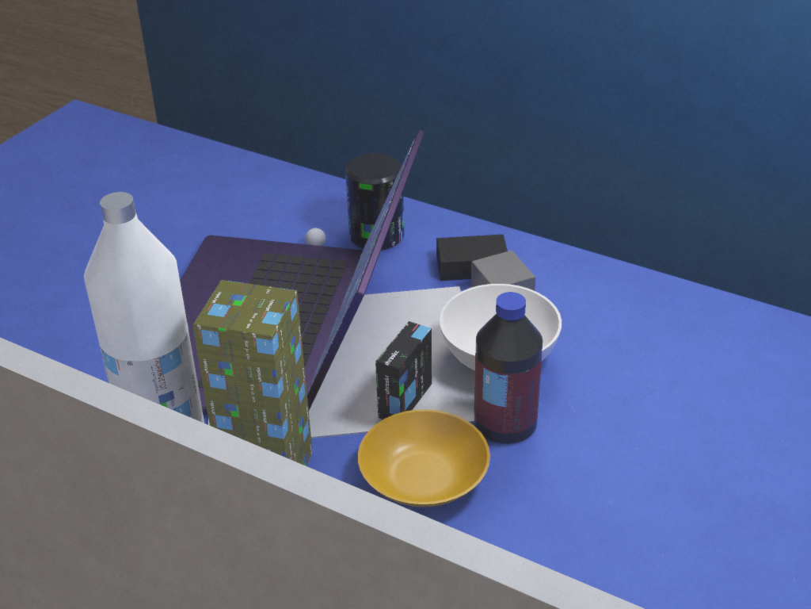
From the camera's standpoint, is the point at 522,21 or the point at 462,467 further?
the point at 522,21

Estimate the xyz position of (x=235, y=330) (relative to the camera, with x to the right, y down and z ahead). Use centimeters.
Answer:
(-15.5, 2.3, 105.3)

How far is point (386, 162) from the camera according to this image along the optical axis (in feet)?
4.904

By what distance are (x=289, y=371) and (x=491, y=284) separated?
0.347 m

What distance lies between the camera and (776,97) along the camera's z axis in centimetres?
147.5

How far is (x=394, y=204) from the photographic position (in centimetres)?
125.5

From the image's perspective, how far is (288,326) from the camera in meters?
1.090

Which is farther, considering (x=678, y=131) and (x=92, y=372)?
(x=678, y=131)

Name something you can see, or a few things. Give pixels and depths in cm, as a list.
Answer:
- box (404, 370): 122.6 cm

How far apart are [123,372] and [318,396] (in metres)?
0.248

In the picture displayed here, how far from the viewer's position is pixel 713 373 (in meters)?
1.324

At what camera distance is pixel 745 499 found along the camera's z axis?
46.12 inches

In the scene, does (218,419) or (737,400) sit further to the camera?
(737,400)

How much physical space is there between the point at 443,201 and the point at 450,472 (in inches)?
28.96

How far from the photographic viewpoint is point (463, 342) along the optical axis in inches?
53.37

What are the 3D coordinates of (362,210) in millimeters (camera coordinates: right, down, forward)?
(-56, -121, 1490)

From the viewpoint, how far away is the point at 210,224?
1587 mm

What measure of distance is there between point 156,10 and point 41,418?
1.363 m
